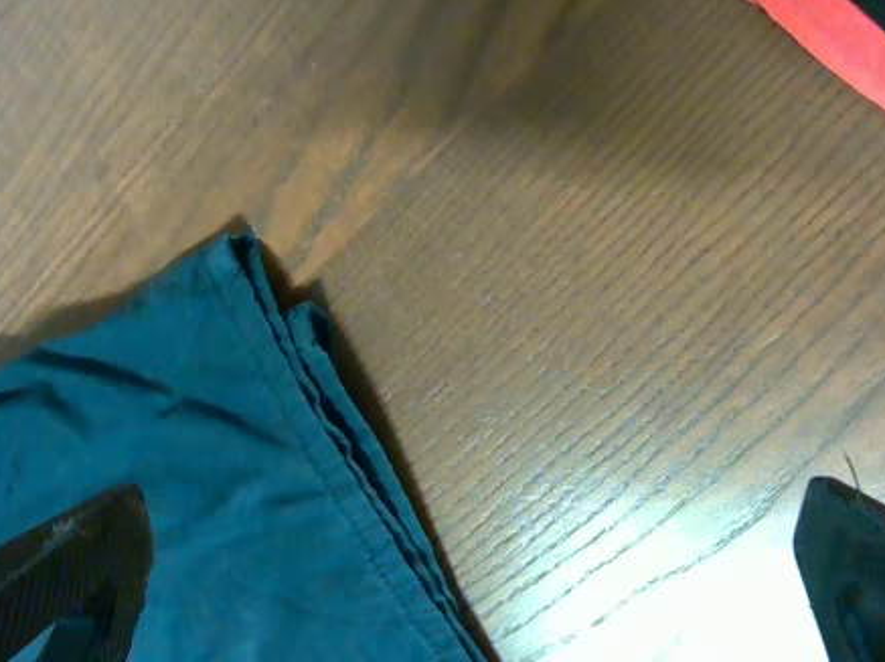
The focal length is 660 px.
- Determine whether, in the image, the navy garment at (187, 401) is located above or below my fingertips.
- In the image, the navy garment at (187, 401) is above the fingertips.
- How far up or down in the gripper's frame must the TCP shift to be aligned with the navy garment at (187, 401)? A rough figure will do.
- Shift 0.07 metres down.
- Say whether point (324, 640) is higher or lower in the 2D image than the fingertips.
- In the 2D image, point (324, 640) appears lower than the fingertips.
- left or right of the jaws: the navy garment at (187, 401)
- Left for the navy garment at (187, 401).
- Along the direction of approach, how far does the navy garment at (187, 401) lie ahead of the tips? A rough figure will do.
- Roughly 0.14 metres ahead of the tips.
